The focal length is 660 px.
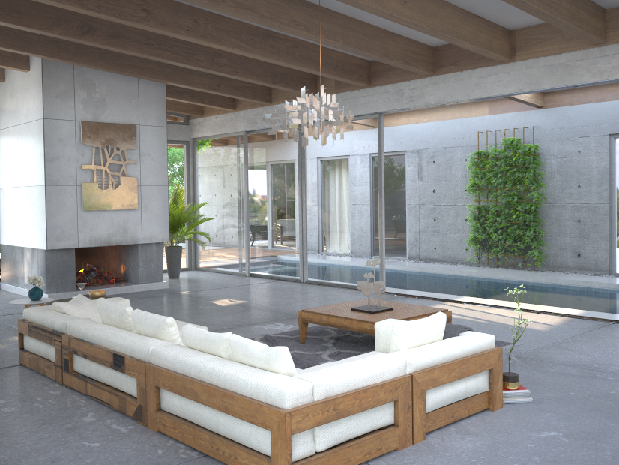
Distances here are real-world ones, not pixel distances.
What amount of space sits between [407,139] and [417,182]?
1.01 meters

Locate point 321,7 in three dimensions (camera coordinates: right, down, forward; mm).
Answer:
(143, -2603, 7646)

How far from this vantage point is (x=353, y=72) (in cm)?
972

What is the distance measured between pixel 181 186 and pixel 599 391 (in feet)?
33.4

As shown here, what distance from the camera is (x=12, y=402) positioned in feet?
16.1

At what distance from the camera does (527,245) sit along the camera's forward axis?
12712 mm

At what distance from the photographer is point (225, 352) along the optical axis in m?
4.05

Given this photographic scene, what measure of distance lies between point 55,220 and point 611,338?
7.55 m

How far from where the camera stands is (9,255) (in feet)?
36.0

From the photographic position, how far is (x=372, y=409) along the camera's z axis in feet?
12.3

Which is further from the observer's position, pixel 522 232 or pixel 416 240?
pixel 416 240

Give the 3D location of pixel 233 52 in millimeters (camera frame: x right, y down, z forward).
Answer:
(-966, -2289, 8381)

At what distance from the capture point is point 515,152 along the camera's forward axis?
42.1ft

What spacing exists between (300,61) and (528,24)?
296 centimetres

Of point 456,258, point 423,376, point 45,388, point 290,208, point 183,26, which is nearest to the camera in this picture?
point 423,376

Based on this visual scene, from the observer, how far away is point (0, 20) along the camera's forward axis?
748 centimetres

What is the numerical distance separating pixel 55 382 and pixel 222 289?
18.0ft

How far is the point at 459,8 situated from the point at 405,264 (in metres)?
7.46

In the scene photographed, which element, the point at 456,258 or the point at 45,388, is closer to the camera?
the point at 45,388

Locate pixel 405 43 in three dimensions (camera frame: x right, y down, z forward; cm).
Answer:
(125, -248, 868)

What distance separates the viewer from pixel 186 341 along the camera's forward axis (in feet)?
14.1

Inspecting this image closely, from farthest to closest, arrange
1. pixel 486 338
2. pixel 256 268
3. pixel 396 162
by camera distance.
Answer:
pixel 396 162 > pixel 256 268 > pixel 486 338

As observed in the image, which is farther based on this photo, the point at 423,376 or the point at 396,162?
the point at 396,162
